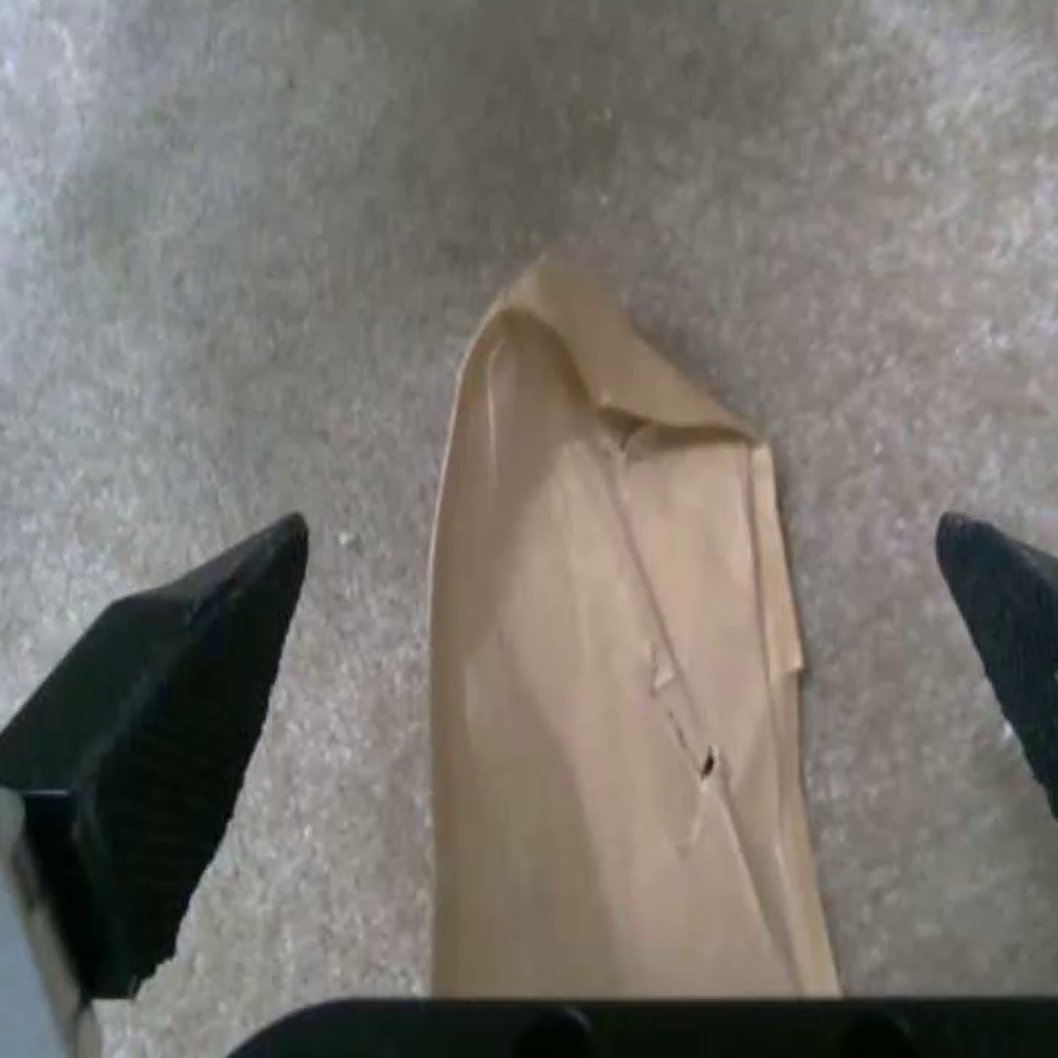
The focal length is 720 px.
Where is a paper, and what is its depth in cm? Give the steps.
Pixel: (623, 847)
Edges: (430, 632), (796, 629)
Apparent size = sqrt((796 - 430)^2 + (632 - 629)^2) = 366 px
True size ≈ 10.5 cm
Distance = focal length * true size / apparent size = 720 * 10.5 / 366 = 20.7 cm
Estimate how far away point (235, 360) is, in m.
0.265
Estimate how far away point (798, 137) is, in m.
0.251
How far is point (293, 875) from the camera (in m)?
0.204
